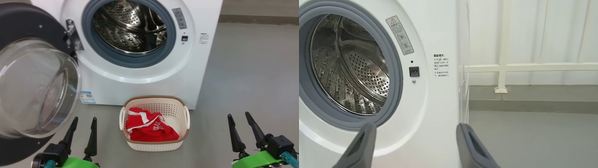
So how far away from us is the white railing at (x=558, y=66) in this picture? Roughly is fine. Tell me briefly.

Measured from the camera, the white railing at (x=558, y=66) is 1.39 metres away.

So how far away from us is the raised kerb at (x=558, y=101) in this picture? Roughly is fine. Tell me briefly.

Measured from the camera, the raised kerb at (x=558, y=101) is 1.28 metres away.

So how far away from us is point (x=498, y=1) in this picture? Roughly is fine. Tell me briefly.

Measured from the camera, point (x=498, y=1) is 1.36 metres away.

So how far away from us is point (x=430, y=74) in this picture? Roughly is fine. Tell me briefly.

Measured from the camera, point (x=430, y=74) is 0.45 metres away.

